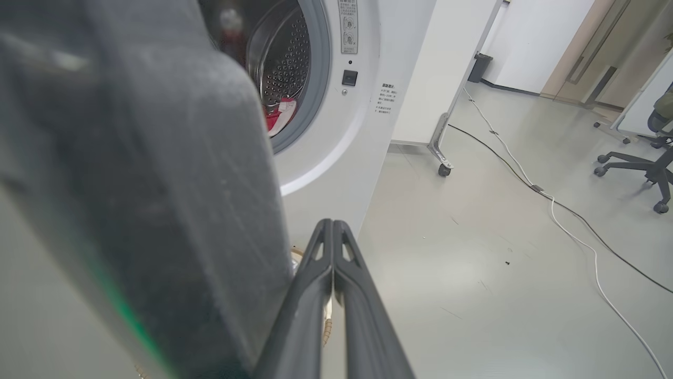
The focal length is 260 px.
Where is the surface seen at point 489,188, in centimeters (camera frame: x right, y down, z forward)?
(68.2, -6.8, 114.5)

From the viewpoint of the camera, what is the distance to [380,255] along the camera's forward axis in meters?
0.725

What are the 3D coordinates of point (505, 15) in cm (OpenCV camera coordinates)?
(171.8, -193.5, 252.6)

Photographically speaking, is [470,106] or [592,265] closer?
[592,265]

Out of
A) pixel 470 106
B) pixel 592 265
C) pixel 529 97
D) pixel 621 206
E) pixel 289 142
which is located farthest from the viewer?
pixel 529 97

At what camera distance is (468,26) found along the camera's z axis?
862 mm

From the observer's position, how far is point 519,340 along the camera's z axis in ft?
1.957

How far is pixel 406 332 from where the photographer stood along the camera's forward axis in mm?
564

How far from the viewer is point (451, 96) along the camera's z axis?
3.436 feet

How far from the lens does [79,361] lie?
40.7 cm

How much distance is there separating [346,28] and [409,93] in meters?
0.765

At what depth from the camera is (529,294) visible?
2.339 feet

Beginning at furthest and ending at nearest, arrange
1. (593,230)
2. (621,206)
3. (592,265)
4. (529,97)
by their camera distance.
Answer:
(529,97) > (621,206) > (593,230) > (592,265)

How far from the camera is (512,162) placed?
141.6 centimetres

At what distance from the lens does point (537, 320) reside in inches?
25.59

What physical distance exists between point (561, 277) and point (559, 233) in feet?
0.869

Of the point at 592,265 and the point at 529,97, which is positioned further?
the point at 529,97

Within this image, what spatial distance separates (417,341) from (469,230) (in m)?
0.484

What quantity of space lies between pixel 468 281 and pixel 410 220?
25.2 centimetres

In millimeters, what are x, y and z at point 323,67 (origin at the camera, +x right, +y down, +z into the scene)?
(-20, -186, 347)

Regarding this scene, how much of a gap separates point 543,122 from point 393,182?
6.752ft

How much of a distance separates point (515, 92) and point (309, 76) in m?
3.647

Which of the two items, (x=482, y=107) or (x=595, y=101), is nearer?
(x=482, y=107)
